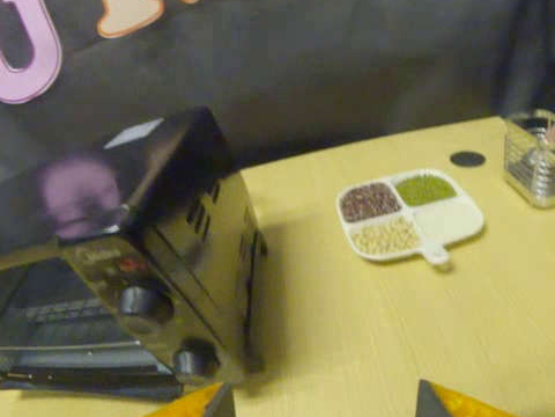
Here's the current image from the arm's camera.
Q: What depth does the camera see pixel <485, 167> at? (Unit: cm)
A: Approximately 44.5 cm.
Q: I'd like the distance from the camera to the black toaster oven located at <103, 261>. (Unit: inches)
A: I'd estimate 7.8 in.
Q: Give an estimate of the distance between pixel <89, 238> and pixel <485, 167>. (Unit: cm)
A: It comes to 46.0 cm.
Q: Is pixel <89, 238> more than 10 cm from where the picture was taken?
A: Yes
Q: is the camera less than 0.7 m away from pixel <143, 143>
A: Yes
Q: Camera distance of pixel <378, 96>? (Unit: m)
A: Looks like 0.591 m.
